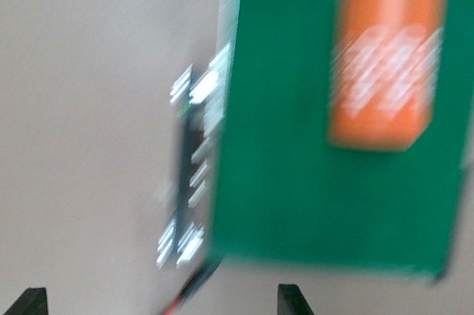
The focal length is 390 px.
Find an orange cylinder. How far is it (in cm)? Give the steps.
Location: (393, 5)
Endpoints: (335, 48), (438, 61)
Size in the image = sqrt((438 - 335)**2 + (61 - 48)**2) = 104 px
True size ~ 5.9 cm
Depth = focal length * true size / size in the image = 390 * 5.9 / 104 = 22.1 cm
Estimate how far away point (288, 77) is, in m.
0.23
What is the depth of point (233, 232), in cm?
24.4
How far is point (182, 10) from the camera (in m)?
0.29
